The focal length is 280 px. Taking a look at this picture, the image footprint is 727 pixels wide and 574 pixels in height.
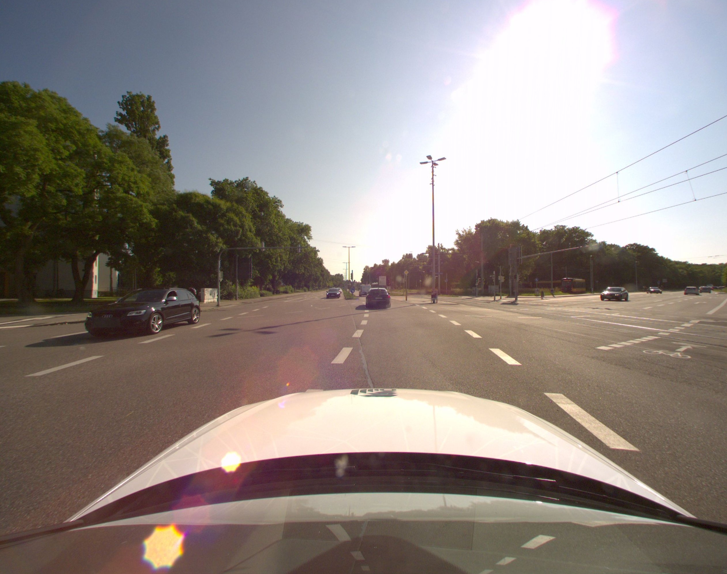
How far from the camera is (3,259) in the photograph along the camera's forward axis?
23503 millimetres

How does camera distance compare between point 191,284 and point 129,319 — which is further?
point 191,284

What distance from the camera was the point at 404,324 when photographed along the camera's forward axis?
11.5 metres

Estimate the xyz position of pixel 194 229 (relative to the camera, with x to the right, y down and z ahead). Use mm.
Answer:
(-15503, -5246, 26000)

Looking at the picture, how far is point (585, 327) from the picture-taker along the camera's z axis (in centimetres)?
1164

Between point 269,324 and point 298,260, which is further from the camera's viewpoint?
point 298,260

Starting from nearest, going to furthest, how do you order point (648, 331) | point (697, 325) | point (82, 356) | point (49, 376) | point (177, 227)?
point (49, 376), point (82, 356), point (648, 331), point (697, 325), point (177, 227)

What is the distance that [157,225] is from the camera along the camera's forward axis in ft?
81.3

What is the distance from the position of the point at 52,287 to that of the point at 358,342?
170 feet

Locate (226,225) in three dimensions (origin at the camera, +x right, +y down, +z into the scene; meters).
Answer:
(-13.72, -6.10, 28.25)

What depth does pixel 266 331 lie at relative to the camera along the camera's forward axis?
33.7 feet

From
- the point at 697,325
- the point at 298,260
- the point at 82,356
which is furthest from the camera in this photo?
the point at 298,260

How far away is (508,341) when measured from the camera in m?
7.92

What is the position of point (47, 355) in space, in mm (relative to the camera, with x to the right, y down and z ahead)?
(-7864, 1667, 7174)

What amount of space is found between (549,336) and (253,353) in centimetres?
888

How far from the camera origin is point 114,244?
2481 centimetres

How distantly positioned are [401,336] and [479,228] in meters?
71.3

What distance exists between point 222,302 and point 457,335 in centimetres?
2949

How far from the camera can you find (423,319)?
13.6 m

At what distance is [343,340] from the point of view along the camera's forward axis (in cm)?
817

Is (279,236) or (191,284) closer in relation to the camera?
(191,284)

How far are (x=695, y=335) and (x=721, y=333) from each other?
1.52m

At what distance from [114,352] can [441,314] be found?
45.9 ft
